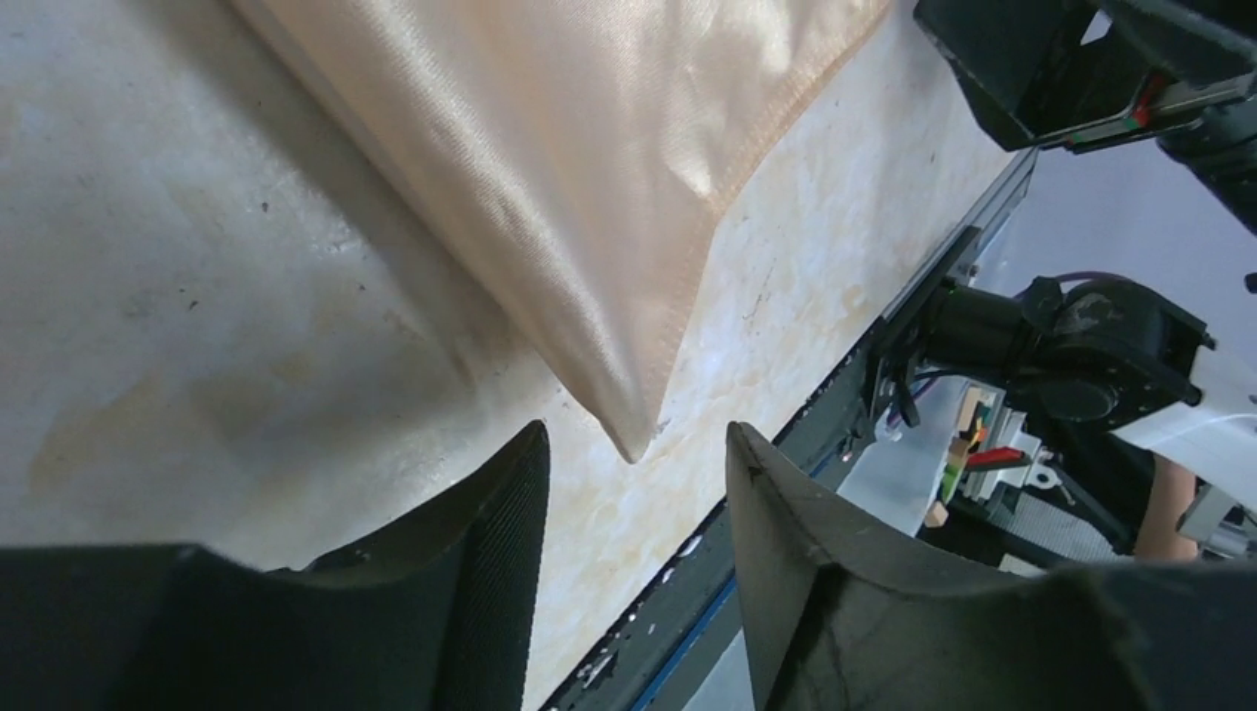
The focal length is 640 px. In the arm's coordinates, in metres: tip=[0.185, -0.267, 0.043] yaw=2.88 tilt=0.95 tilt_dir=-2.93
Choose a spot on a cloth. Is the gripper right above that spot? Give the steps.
Cloth: at (569, 125)
Where the gripper would land: (594, 417)
Error right in the picture: about 0.009 m (as if seen from straight overhead; perspective puts the point's pixel left of the landing spot)
Error up in the picture: about 0.067 m
Picture right, in the arm's axes = (cos(yaw), sin(yaw)) = (cos(2.88), sin(2.88)) = (-0.966, 0.259)
Picture up, in the arm's axes = (-sin(yaw), cos(yaw)) = (-0.259, -0.966)
Move = error right * picture right + error up * picture up = 0.009 * (-0.966, 0.259) + 0.067 * (-0.259, -0.966) = (-0.026, -0.062) m
Goal = tip + move = (0.185, -0.267) + (-0.026, -0.062) = (0.159, -0.329) m
Distance to move = sqrt((-0.026)^2 + (-0.062)^2) = 0.067 m
Lined up (within 0.02 m)? 0.067 >= 0.02, so no
